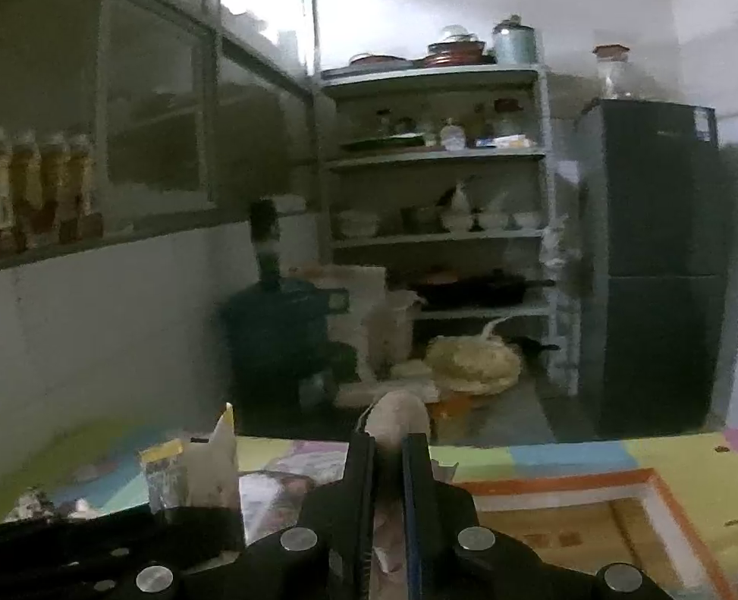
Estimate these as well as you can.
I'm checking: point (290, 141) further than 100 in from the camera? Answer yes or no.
no

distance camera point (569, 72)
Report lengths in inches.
approximately 79.1 in

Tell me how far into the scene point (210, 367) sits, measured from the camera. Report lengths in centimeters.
approximately 106.3 cm

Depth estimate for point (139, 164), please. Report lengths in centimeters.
approximately 95.9 cm

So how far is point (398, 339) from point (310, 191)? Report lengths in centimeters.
approximately 84.6 cm

